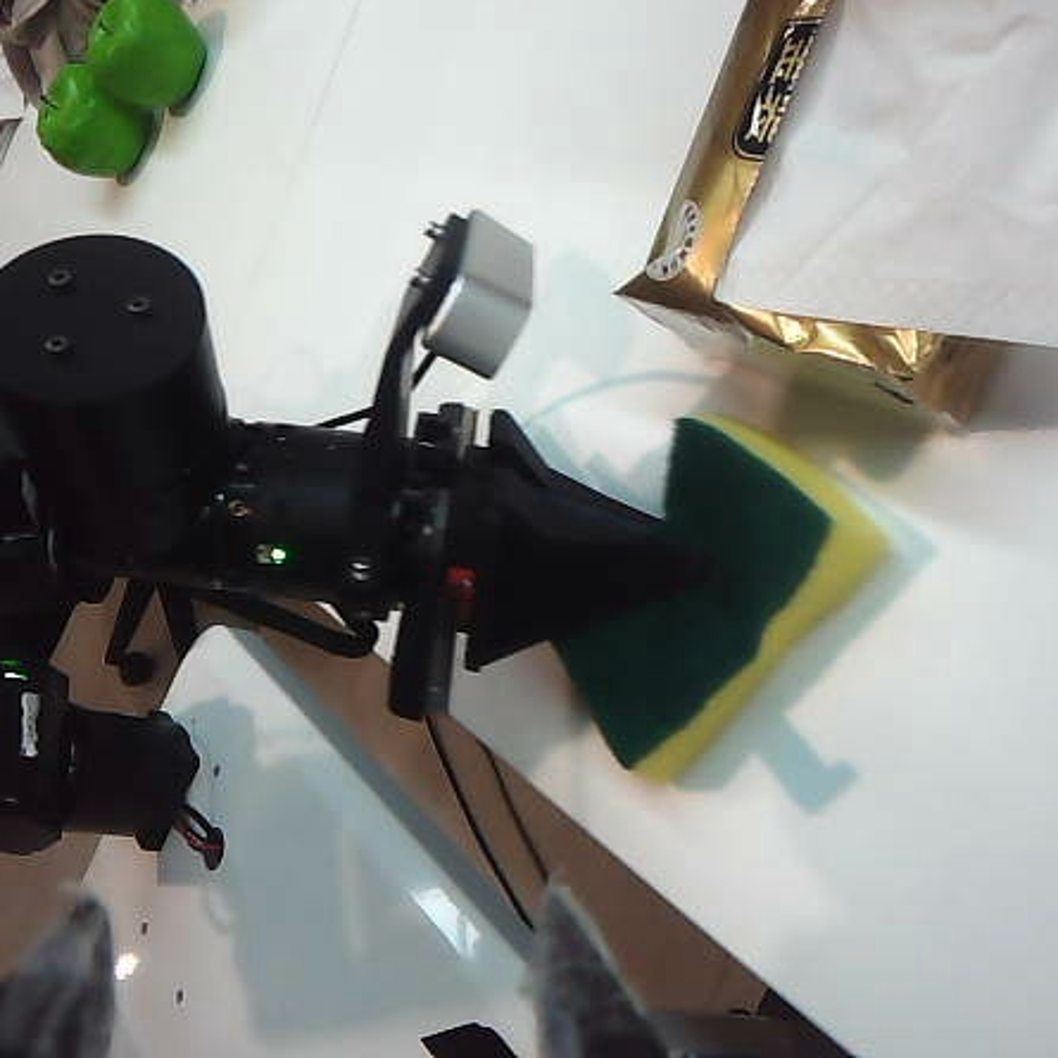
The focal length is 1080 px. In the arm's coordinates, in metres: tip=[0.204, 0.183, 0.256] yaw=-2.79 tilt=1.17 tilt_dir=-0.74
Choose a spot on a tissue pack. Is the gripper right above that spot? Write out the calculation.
Tissue pack: at (895, 131)
Where the gripper would land: right of the picture
Error right in the picture: about -0.003 m
Error up in the picture: about 0.190 m
Picture right, in the arm's axes = (cos(yaw), sin(yaw)) = (cos(-2.79), sin(-2.79)) = (-0.939, -0.344)
Picture up, in the arm's axes = (-sin(yaw), cos(yaw)) = (0.344, -0.939)
Move = error right * picture right + error up * picture up = -0.003 * (-0.939, -0.344) + 0.190 * (0.344, -0.939) = (0.068, -0.177) m
Goal = tip + move = (0.204, 0.183) + (0.068, -0.177) = (0.272, 0.006) m
Length of the move = sqrt(0.068^2 + (-0.177)^2) = 0.190 m
Lined up (within 0.02 m)? 0.190 >= 0.02, so no
